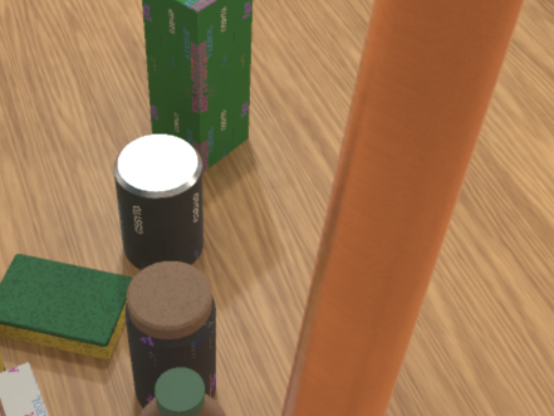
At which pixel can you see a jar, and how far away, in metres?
(170,326), 0.620 metres

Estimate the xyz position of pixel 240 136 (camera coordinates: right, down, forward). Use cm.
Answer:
(-3.7, -7.3, 91.7)

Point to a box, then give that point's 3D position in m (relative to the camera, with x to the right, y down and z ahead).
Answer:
(199, 53), at (-0.068, -0.135, 0.783)

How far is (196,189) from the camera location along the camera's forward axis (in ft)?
2.466

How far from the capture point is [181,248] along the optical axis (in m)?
0.786

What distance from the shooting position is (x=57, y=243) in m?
0.829

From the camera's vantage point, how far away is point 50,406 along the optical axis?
2.354ft

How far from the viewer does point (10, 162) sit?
895 millimetres

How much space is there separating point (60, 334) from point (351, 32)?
52.3 cm

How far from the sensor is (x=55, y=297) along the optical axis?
2.485 ft

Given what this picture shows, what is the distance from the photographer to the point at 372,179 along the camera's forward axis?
11.49 inches

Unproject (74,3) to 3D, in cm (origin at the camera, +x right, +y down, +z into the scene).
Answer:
(-24.5, -24.8, 107.9)

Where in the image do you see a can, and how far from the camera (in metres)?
(160,200), 0.732 metres

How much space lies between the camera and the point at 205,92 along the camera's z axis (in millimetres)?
823

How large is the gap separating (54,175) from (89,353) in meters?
0.218
